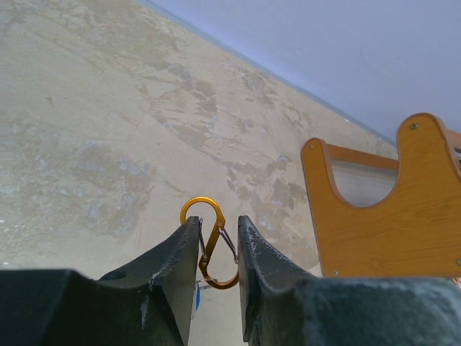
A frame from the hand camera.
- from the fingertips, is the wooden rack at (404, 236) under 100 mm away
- nope
